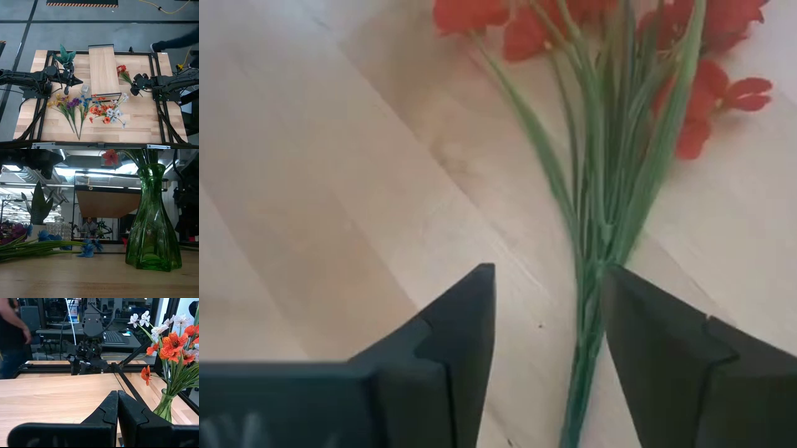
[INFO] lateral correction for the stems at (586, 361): Right
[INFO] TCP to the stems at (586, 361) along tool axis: 3.5 cm
